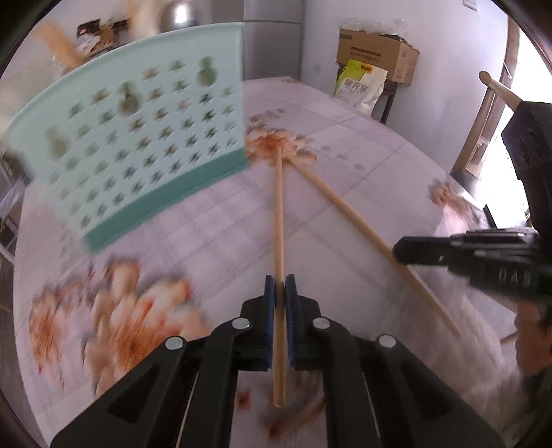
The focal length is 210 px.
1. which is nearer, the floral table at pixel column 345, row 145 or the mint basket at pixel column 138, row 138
mint basket
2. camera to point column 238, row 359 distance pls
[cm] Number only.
6.2
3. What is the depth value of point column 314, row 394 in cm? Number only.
8.5
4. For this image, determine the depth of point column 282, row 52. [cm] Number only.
130.7
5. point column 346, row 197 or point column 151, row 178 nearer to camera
point column 151, row 178
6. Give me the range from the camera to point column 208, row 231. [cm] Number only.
15.1
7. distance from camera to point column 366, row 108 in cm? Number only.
92.4
